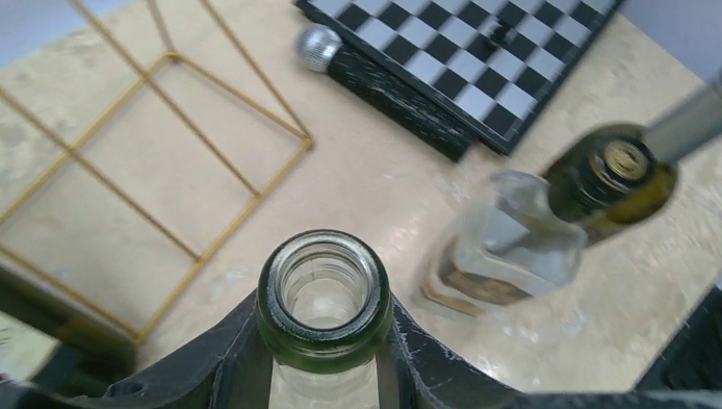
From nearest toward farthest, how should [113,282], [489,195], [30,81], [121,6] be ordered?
[489,195], [113,282], [30,81], [121,6]

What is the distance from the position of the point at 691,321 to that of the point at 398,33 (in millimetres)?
452

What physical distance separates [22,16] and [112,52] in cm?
10.9

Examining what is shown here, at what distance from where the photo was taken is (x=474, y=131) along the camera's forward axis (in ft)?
1.63

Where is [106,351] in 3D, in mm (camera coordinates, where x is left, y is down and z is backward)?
(203, 117, -344)

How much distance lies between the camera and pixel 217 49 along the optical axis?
1.751ft

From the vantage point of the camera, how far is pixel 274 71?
53.1 cm

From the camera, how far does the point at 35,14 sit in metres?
0.52

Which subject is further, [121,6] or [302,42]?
[121,6]

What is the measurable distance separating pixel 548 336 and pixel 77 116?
0.55 metres

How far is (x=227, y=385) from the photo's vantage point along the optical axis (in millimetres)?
82

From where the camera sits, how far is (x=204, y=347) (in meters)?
0.09

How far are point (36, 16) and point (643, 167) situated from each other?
2.068 ft

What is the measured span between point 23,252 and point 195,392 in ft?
1.54

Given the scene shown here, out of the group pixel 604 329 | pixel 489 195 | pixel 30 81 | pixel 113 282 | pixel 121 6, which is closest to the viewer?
pixel 489 195

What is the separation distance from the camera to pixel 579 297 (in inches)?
18.53

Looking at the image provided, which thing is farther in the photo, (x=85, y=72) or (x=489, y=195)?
(x=85, y=72)

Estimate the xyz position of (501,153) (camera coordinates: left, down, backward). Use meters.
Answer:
(-0.157, -0.056, -0.505)

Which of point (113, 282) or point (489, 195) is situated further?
point (113, 282)

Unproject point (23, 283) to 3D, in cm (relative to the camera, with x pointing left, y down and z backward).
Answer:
(24.4, 5.7, -31.1)

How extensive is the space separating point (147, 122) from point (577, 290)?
0.50 metres

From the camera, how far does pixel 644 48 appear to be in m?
0.61

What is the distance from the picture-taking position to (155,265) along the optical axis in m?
0.43
